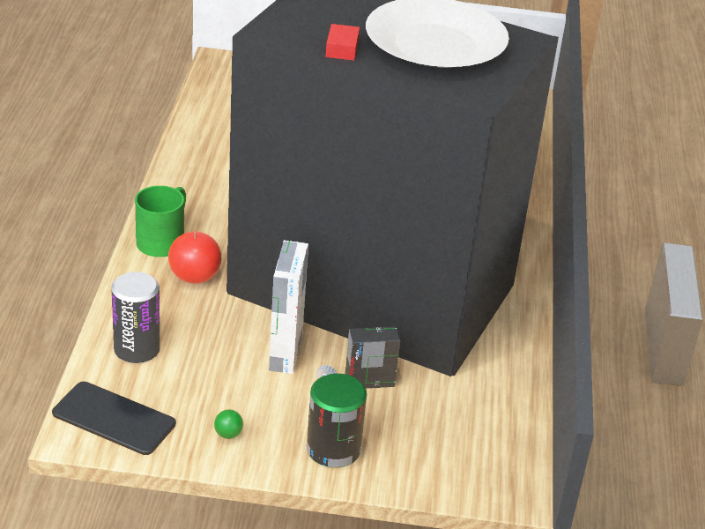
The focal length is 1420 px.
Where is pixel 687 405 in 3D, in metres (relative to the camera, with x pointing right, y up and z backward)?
(0.773, -0.324, -3.271)

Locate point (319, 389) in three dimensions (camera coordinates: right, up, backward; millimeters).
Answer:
(-43, -163, -1852)

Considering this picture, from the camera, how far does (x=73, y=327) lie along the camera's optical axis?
3329 millimetres

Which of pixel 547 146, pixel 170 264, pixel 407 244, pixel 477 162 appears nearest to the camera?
pixel 477 162

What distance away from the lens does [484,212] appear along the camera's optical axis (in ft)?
6.234

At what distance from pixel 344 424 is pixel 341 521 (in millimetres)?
1118

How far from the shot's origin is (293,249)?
6.501ft

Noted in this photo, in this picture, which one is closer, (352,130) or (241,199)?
(352,130)

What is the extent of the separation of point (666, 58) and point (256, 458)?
3.057 metres

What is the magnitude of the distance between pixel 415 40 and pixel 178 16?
2765 mm

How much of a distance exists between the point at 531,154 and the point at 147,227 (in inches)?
23.73

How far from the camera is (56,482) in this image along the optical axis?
115.78 inches

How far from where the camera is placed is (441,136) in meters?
1.835

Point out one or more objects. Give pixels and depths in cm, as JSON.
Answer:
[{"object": "plate", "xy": [437, 33], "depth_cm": 194.4}, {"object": "mug", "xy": [159, 219], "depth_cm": 218.2}]

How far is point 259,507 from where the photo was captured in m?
2.928

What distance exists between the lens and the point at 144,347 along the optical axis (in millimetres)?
2008

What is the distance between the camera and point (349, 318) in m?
2.083

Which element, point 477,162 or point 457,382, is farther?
point 457,382
